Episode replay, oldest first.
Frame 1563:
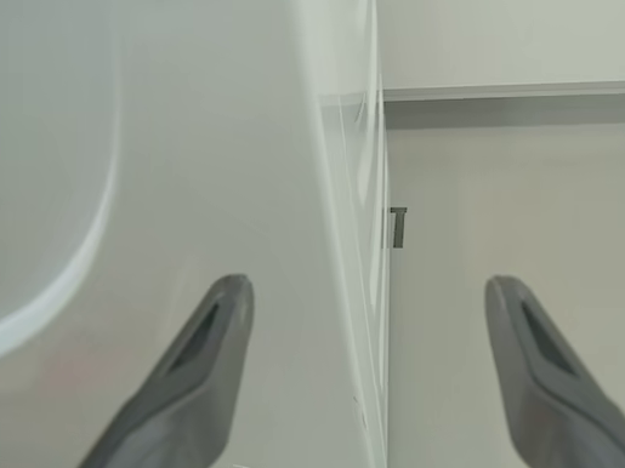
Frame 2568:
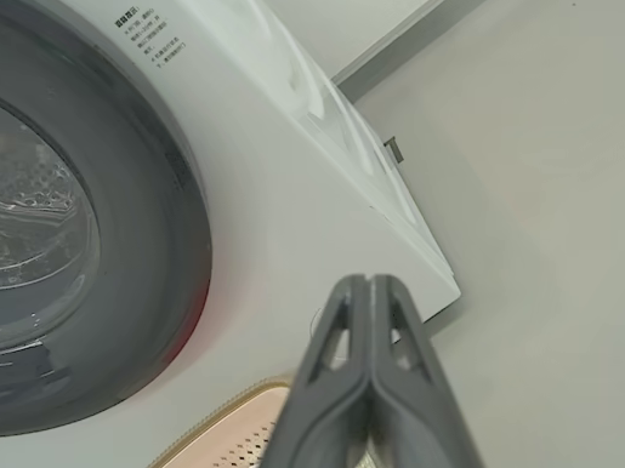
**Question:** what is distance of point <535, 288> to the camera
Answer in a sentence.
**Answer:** Looking through the camera, point <535, 288> is about 24.3 inches away.

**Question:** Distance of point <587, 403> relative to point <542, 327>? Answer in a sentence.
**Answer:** From point <542, 327> to point <587, 403> it is 3.8 inches.

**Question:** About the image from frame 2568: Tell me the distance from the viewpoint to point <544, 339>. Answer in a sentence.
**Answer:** The estimated depth of point <544, 339> from the camera is 22.6 inches.

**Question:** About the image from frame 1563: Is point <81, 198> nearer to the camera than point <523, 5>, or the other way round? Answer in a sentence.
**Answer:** Out of point <523, 5> and point <81, 198>, closest to the camera is point <81, 198>.

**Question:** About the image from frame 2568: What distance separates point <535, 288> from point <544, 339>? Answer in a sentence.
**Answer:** Going straight from point <535, 288> to point <544, 339> covers 2.5 inches.

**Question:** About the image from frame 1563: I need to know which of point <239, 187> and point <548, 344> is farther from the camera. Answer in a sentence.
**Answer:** Between point <239, 187> and point <548, 344>, the object deeper in the scene is point <239, 187>.

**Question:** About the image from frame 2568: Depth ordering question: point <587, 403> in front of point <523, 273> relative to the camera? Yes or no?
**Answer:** yes

